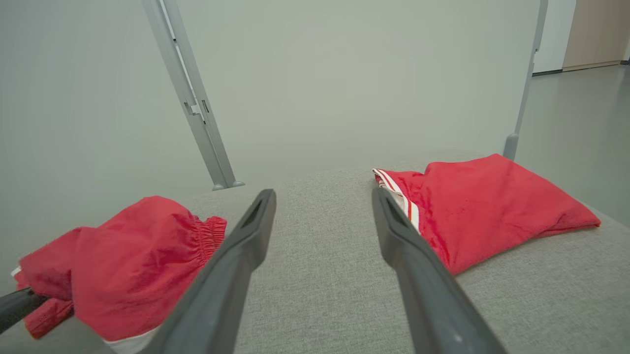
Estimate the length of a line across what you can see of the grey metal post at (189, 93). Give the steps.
Physical span ≈ 8.0 cm
Opposite edges: (178, 98), (204, 88)
Span in the image = √((204 − 178)² + (98 − 88)²) = 28 px
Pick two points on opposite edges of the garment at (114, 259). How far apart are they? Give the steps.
Physical span ≈ 12.3 cm
Opposite edges: (75, 313), (161, 197)
Span in the image = √((161 − 75)² + (313 − 197)²) = 144 px
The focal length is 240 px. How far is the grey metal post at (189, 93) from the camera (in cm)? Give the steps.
Depth = focal length × physical span / span in the image = 240 × 8.0 / 28 = 68.6 cm
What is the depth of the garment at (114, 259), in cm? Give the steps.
Depth = focal length × physical span / span in the image = 240 × 12.3 / 144 = 20.5 cm
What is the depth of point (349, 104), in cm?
70.9
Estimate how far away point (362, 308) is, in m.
0.212
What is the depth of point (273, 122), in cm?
71.5
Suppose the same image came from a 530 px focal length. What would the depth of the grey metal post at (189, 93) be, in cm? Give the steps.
Depth = focal length × physical span / span in the image = 530 × 8.0 / 28 = 151.4 cm
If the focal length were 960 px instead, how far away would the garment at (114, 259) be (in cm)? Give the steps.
Depth = focal length × physical span / span in the image = 960 × 12.3 / 144 = 82.0 cm
